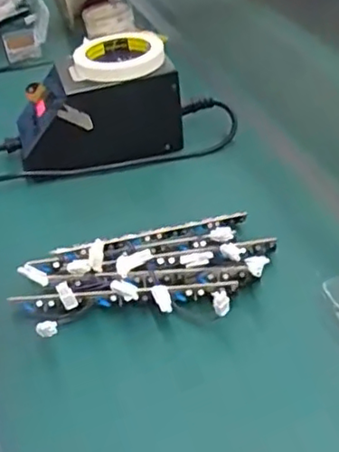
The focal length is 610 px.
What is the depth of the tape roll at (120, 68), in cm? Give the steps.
Endpoints: (68, 68), (164, 51)
True size ≈ 11.0 cm
Size in pixels = √((164 − 68)² + (68 − 51)²) = 97 px
Distance = focal length × true size ÷ size in pixels = 610 × 11.0 ÷ 97 = 69.2 cm
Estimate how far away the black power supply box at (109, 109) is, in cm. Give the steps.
Endpoints: (16, 121), (181, 120)
True size ≈ 19.4 cm
Size in pixels = √((181 − 16)² + (121 − 120)²) = 165 px
Distance = focal length × true size ÷ size in pixels = 610 × 19.4 ÷ 165 = 71.7 cm
